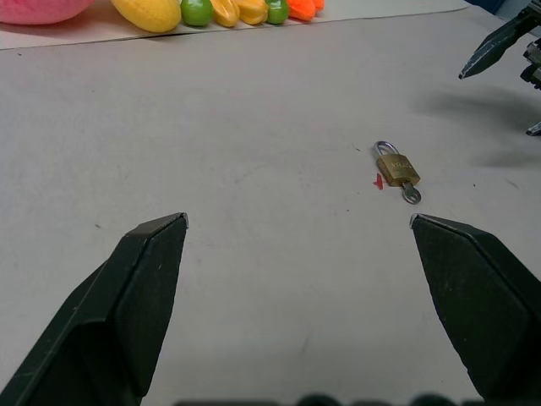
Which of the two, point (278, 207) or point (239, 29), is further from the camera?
point (239, 29)
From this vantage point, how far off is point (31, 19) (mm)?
264 millimetres
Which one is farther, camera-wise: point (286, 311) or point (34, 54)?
point (34, 54)
